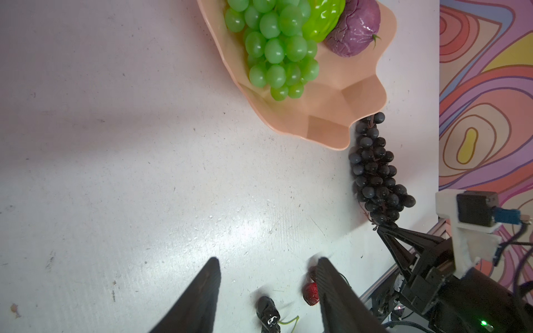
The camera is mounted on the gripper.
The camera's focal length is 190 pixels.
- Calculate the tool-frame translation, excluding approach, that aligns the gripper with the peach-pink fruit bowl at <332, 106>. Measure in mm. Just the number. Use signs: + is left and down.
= [-88, -41]
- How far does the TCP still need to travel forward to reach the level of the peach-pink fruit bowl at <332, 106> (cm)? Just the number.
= 18.7
